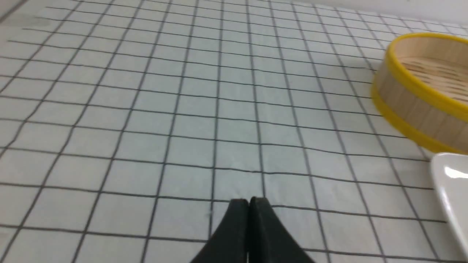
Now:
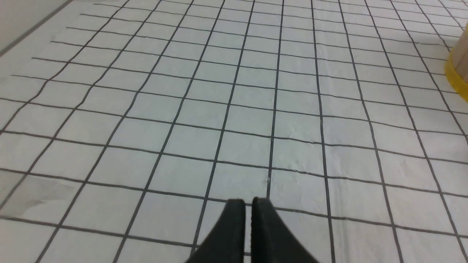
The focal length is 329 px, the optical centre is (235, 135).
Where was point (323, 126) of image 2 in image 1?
[262, 154]
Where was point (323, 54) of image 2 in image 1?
[261, 81]
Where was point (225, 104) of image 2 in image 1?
[166, 136]
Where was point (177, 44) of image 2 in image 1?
[114, 72]
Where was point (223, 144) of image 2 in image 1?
[165, 179]
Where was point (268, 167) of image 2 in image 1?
[210, 200]
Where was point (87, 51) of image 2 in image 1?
[17, 82]
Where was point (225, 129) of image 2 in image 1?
[167, 162]
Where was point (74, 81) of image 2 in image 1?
[1, 117]
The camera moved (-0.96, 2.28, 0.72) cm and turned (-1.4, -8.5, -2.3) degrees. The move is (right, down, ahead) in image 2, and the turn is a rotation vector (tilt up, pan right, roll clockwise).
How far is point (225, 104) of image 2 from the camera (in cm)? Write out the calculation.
In image 1: (166, 136)
Lens distortion: small
Corrected for the turn = (166, 136) rotated by (1.4, 8.5, 2.3) degrees = (216, 126)
Shift in y = 126 - 104 = 22 px
Pixels from centre = 126 - 135 = -9 px
Depth = (focal length · move down - pixels from centre · move ahead) / shift = (329 · 2.28 - (-9) · 0.72) / 22 = (750.12 - (-6.48)) / 22 = 756.6 / 22 = 34.4 cm
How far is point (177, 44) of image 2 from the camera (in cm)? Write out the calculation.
In image 1: (114, 72)
Lens distortion: small
Corrected for the turn = (114, 72) rotated by (1.4, 8.5, 2.3) degrees = (169, 63)
Shift in y = 63 - 44 = 19 px
Pixels from centre = 63 - 135 = -72 px
Depth = (focal length · move down - pixels from centre · move ahead) / shift = (329 · 2.28 - (-72) · 0.72) / 19 = (750.12 - (-51.84)) / 19 = 801.96 / 19 = 42.2 cm
